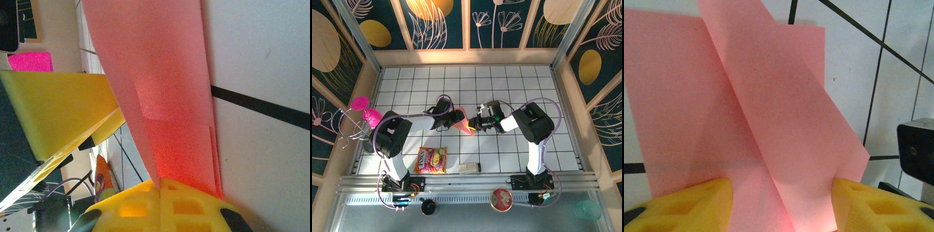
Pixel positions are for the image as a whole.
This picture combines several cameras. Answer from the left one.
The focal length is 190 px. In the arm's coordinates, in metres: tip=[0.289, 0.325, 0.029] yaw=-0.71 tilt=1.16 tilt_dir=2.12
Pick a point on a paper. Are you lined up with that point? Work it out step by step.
Paper: pixel (155, 72)
Spot straight below the gripper: (188, 180)
Error right in the picture ~ 0.004 m
Error up in the picture ~ 0.055 m
Picture right, in the arm's axes = (cos(yaw), sin(yaw)) = (cos(-0.71), sin(-0.71)) = (0.758, -0.652)
Picture up, in the arm's axes = (-sin(yaw), cos(yaw)) = (0.652, 0.758)
Move = error right * picture right + error up * picture up = 0.004 * (0.758, -0.652) + 0.055 * (0.652, 0.758) = (0.039, 0.039) m
Target = tip + move = (0.289, 0.325) + (0.039, 0.039) = (0.328, 0.364) m
Length of the move = sqrt(0.039**2 + 0.039**2) = 0.055 m
Lined up (within 0.02 m)? 0.055 >= 0.02, so no
